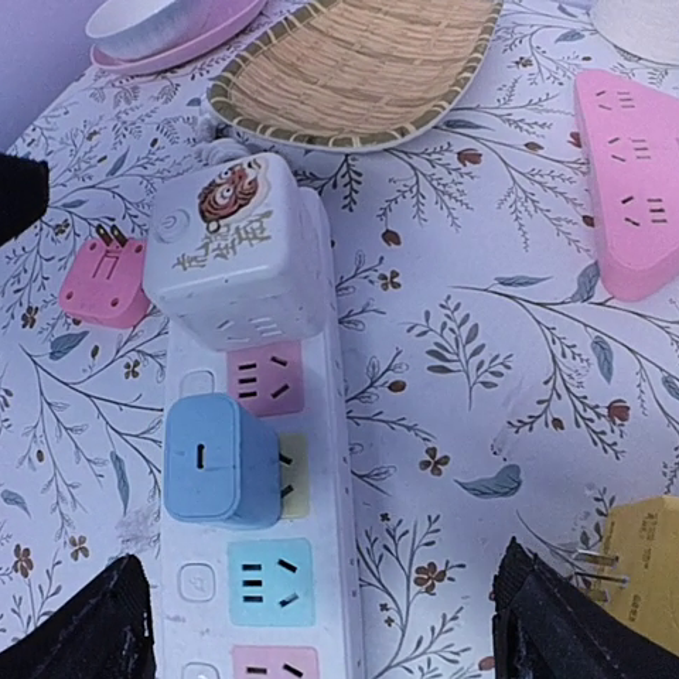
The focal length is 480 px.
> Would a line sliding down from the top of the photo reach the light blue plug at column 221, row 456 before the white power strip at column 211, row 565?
yes
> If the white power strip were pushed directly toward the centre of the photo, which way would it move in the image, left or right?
right
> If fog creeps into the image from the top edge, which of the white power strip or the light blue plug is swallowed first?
the light blue plug
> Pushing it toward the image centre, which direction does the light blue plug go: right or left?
right
